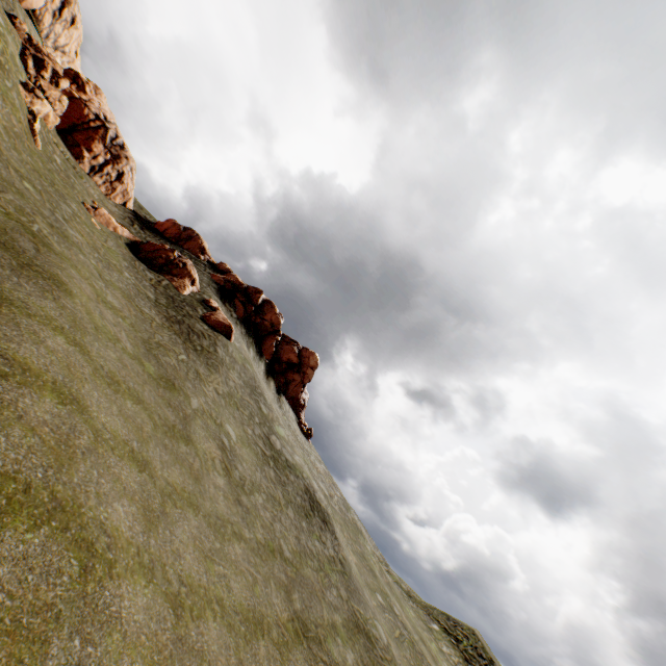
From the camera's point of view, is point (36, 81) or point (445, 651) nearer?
point (36, 81)

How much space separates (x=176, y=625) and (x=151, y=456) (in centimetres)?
485

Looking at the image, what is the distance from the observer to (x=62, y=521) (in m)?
5.92

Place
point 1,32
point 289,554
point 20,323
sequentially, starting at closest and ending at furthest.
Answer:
1. point 20,323
2. point 289,554
3. point 1,32

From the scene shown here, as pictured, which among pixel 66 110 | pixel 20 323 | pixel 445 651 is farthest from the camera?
pixel 445 651

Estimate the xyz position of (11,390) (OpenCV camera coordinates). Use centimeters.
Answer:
(-639, 115, 662)

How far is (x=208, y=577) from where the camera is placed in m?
9.91

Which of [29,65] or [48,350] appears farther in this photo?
[29,65]

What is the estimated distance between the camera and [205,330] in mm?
25219

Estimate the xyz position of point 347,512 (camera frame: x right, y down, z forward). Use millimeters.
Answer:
(1517, 19389, 35969)

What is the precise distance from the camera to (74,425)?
7672 millimetres

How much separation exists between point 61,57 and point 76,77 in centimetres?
2707

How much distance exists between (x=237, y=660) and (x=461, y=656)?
41.6m

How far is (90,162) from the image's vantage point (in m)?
32.1

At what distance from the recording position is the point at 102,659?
5.26 m

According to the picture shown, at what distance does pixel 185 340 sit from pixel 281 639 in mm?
16707

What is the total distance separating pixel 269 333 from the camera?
39.4m

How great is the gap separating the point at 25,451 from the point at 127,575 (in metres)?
3.17

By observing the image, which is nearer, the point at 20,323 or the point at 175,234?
the point at 20,323

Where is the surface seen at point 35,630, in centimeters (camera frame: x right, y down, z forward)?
(-412, 412, 462)

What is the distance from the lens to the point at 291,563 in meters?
16.1

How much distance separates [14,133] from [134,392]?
61.6ft

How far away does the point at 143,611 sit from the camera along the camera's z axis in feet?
21.8
